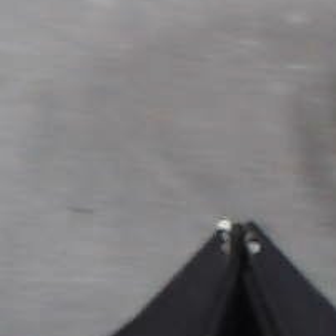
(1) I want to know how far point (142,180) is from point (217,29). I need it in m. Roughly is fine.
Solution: 0.15
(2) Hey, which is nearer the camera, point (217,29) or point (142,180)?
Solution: point (142,180)
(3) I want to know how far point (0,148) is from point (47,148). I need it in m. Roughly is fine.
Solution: 0.02
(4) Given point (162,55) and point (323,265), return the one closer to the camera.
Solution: point (323,265)
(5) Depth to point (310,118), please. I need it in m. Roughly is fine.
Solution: 0.38
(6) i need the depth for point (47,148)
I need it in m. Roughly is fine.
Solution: 0.34
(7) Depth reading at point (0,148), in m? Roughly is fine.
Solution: 0.34
